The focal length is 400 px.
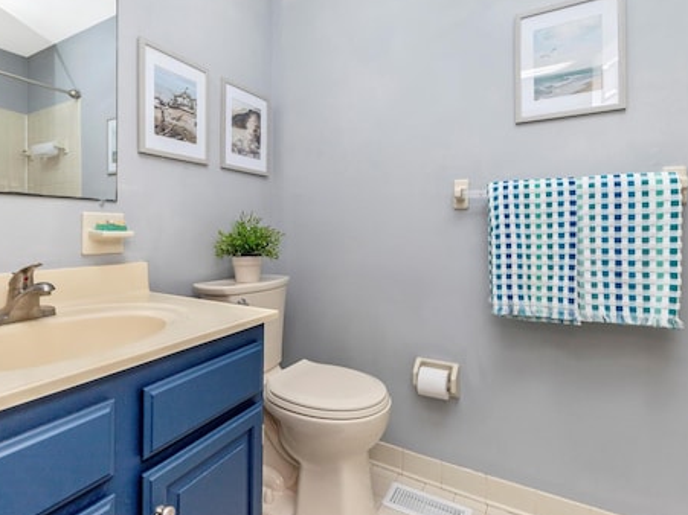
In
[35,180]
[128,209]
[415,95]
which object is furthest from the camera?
[415,95]

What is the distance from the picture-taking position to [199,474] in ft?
2.97

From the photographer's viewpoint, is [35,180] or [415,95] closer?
[35,180]

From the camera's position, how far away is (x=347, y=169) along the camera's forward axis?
5.72 ft

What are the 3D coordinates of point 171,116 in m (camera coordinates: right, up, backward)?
(-0.63, 0.52, -1.38)

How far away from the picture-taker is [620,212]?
1.25 metres

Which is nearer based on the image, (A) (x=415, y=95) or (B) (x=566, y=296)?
(B) (x=566, y=296)

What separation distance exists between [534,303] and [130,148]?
143 cm

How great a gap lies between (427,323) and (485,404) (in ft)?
1.14

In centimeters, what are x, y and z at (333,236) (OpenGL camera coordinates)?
(-5, 10, -180)

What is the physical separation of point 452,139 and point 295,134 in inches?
28.9

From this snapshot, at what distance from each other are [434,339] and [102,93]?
1452 millimetres

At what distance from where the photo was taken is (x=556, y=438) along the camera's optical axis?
58.8 inches

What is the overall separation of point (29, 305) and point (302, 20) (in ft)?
5.29

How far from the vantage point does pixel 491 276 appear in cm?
144

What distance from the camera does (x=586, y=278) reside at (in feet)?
4.32

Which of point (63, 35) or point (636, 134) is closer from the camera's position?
point (63, 35)

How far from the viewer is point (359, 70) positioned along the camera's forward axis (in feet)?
5.52

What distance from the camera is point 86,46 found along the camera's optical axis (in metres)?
1.12

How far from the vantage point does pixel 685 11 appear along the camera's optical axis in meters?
1.21

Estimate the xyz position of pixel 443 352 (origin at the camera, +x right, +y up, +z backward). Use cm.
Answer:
(38, -36, -162)

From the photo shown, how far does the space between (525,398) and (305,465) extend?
2.63 feet

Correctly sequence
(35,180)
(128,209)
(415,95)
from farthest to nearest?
(415,95) → (128,209) → (35,180)
